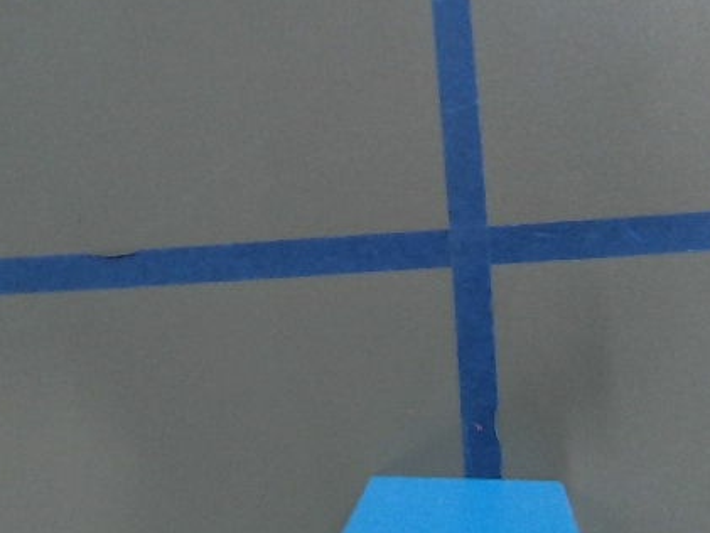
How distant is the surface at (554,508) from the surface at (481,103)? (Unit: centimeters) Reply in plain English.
Between the surface at (481,103) and the surface at (554,508), the distance is 10.1 cm.
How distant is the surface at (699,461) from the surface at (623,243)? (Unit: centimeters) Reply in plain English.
Between the surface at (623,243) and the surface at (699,461), the distance is 5.9 cm.
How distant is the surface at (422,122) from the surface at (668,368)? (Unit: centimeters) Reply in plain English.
Between the surface at (668,368) and the surface at (422,122), the distance is 9.0 cm.
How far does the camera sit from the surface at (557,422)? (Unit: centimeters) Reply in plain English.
Looking through the camera, the surface at (557,422) is about 20.1 cm away.
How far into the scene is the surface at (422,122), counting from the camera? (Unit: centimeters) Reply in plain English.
From the lens, the surface at (422,122) is about 20.4 cm away.
